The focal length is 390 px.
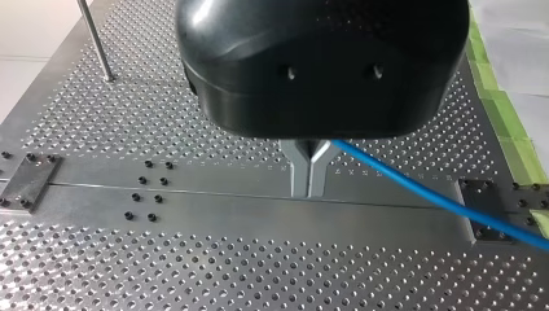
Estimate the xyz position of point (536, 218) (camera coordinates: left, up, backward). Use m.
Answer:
(-0.345, -0.068, -0.528)

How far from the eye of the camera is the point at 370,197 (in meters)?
0.55

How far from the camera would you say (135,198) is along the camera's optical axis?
532 mm

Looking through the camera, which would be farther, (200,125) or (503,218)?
(200,125)

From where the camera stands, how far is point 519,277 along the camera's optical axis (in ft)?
1.55

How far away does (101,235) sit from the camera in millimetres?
499

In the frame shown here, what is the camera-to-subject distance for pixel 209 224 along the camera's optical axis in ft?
1.68

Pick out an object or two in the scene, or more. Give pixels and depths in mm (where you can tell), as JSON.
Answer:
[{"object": "bench", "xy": [194, 272], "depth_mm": 469}, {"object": "plain metal strip", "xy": [214, 200], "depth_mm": 538}, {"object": "blue cable", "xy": [439, 198]}]

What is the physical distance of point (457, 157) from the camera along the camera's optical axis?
598mm

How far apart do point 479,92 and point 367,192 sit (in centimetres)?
32.1

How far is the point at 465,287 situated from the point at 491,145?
0.841 feet

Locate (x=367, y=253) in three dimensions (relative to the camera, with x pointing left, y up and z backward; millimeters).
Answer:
(-110, -106, -490)

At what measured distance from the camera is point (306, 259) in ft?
1.58

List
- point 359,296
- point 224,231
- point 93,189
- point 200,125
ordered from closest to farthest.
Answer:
point 359,296 → point 224,231 → point 93,189 → point 200,125

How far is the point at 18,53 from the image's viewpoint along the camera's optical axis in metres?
1.83

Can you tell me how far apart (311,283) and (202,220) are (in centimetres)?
16.2

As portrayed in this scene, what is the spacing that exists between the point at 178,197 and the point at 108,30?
18.39 inches
